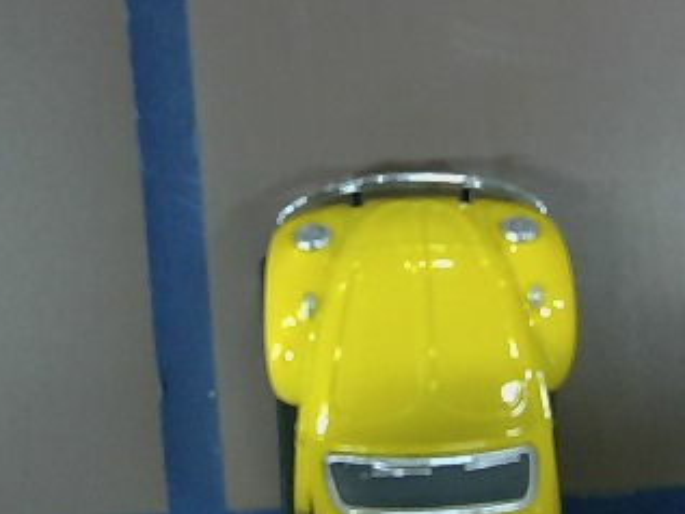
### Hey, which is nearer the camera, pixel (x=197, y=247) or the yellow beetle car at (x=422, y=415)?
yellow beetle car at (x=422, y=415)

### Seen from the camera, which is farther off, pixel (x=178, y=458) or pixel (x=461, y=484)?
pixel (x=178, y=458)

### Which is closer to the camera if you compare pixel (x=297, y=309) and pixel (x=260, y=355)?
pixel (x=297, y=309)

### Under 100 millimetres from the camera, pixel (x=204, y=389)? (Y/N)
N.

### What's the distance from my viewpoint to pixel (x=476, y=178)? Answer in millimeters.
168

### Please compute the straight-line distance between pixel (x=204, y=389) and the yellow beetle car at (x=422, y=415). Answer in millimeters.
49

